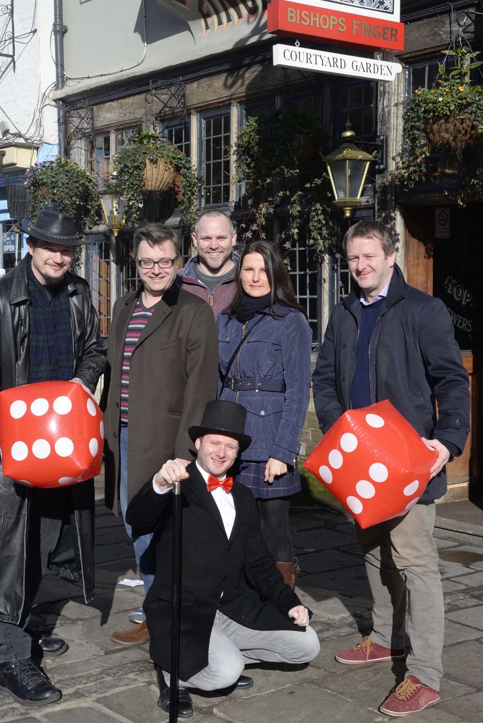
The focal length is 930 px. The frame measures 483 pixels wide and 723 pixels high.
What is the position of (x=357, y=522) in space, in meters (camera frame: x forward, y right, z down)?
(3.86, 0.48, 0.66)

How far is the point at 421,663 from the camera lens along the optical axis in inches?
154

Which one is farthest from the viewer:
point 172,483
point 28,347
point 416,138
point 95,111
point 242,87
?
point 95,111

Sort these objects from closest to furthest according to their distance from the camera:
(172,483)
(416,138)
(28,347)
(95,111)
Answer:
(172,483) < (28,347) < (416,138) < (95,111)

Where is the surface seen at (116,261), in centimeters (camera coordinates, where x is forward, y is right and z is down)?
(1173, -158, -127)

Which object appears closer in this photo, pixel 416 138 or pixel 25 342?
pixel 25 342

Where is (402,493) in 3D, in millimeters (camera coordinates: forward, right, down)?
(3668, 633, 519)

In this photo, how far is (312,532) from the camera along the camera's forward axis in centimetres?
724

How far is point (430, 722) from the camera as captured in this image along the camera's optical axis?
380cm

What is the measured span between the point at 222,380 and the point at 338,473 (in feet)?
3.79

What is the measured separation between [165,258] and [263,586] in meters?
1.60

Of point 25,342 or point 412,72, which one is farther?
point 412,72

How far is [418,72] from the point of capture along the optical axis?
25.9 ft

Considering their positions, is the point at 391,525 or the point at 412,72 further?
the point at 412,72

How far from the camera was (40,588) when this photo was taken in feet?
19.1

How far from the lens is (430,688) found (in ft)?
12.9

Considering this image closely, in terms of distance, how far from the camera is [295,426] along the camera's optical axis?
14.9 ft

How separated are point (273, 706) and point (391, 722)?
0.49 meters

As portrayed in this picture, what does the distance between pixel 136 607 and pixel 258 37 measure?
6.12m

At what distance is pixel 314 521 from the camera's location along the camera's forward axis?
762cm

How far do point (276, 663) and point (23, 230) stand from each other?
93.8 inches

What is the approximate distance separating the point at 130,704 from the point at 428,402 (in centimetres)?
181

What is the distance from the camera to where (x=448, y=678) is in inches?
168
